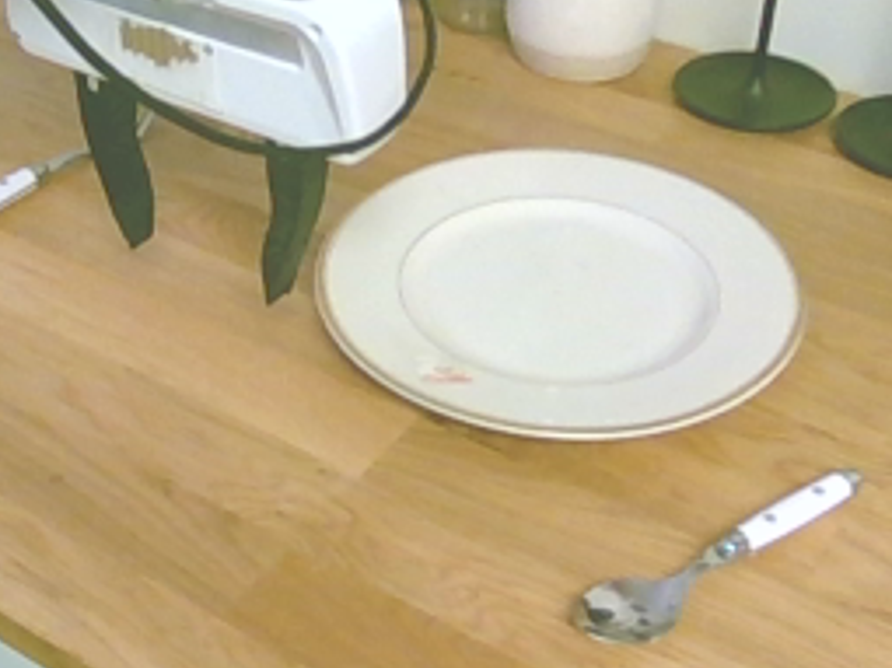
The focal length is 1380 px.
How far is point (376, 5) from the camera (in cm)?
54.8
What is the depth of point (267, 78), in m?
0.572
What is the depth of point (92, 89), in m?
0.646
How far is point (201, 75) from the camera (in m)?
0.592
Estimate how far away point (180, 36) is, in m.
0.587
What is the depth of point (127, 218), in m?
0.683
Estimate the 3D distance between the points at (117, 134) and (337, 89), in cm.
15.1
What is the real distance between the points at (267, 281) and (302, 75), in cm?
12.2
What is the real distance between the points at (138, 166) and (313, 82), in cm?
14.6
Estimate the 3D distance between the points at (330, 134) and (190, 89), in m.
0.074
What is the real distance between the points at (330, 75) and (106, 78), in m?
0.141
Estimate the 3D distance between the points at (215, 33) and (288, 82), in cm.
3.9
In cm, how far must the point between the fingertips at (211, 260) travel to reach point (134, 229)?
4.2
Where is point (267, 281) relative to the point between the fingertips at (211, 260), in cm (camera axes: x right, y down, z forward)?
3.1, 1.2, -3.2
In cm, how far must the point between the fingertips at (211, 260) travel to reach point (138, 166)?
5.8
